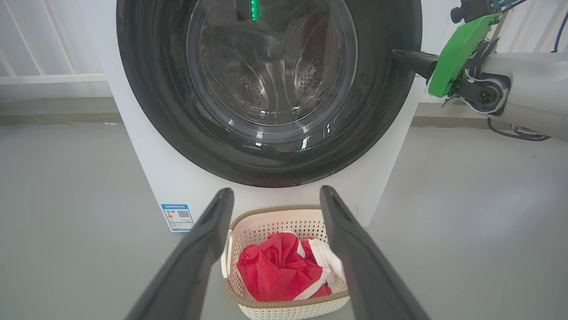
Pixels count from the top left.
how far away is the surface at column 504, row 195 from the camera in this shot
77.7 cm.
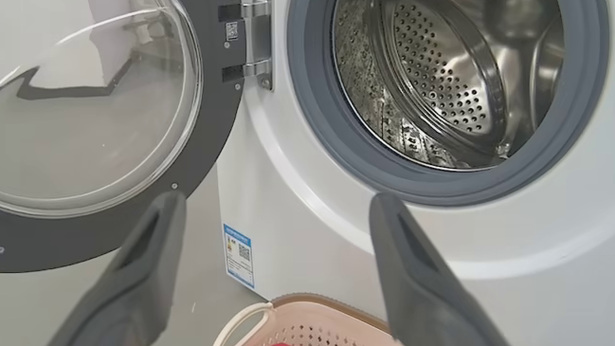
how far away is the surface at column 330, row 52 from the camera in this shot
58.1 cm.
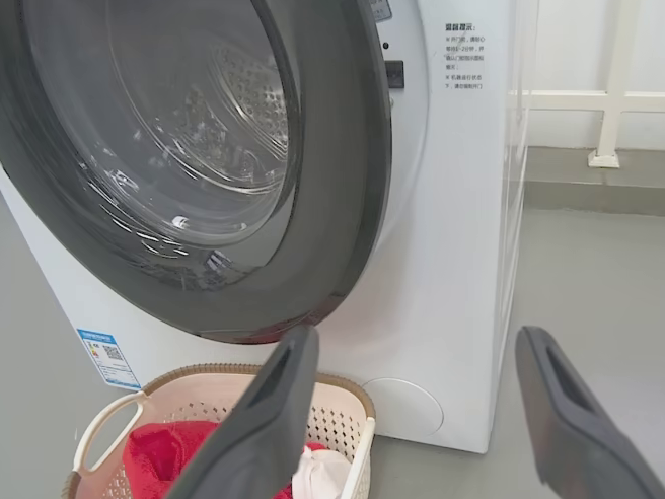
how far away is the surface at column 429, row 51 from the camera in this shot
36.3 cm.
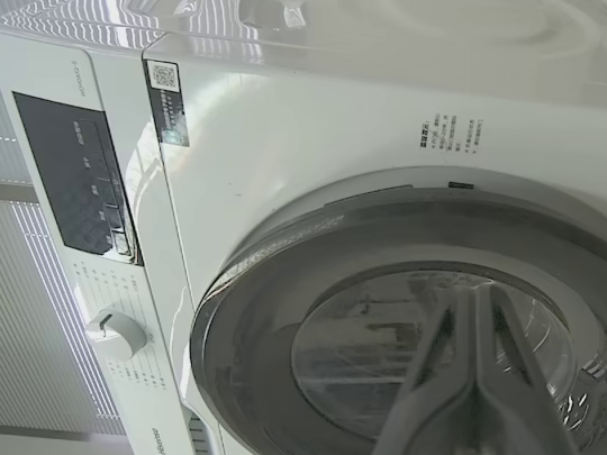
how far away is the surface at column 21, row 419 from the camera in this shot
249.4 cm.
